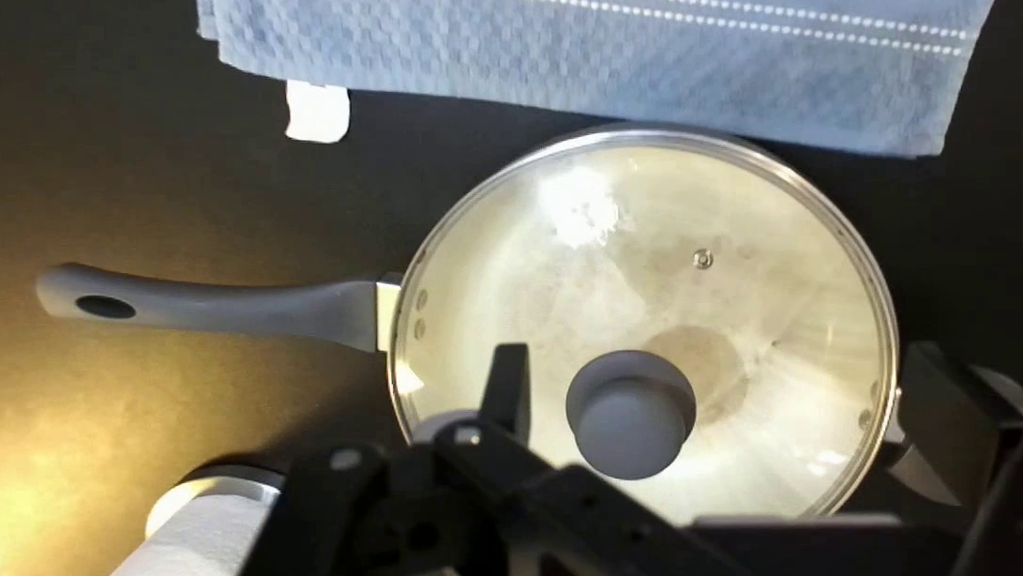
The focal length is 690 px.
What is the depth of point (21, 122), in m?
0.43
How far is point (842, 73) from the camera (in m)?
0.36
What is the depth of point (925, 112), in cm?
36.5
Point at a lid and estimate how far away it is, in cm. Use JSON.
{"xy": [650, 243], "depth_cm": 41.2}
